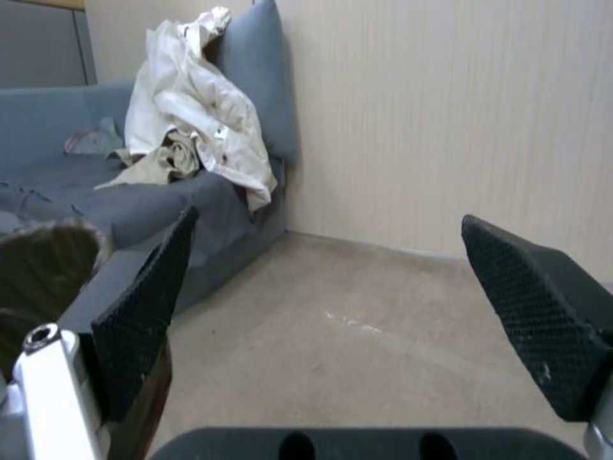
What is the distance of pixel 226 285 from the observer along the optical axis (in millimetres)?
1029

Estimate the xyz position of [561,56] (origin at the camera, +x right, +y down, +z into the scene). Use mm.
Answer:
(667, -344, 806)

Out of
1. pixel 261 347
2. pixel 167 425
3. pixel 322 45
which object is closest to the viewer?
pixel 167 425

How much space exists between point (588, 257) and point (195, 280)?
3.682 feet

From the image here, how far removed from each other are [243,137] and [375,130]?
449 millimetres

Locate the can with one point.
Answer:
(39, 257)

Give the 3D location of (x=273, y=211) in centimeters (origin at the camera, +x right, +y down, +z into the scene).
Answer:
(-12.7, -6.0, 121.3)

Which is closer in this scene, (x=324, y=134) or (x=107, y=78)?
(x=324, y=134)

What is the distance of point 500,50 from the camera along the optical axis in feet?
2.831

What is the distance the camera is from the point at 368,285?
96.8cm

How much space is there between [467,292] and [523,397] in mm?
316

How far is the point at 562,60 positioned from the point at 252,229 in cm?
94.9

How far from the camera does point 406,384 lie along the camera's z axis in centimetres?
64.1

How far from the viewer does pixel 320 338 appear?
0.785m

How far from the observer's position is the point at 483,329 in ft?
2.482

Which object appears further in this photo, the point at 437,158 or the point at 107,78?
the point at 107,78

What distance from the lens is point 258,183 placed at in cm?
100.4

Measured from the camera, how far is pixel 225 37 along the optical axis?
3.652 ft
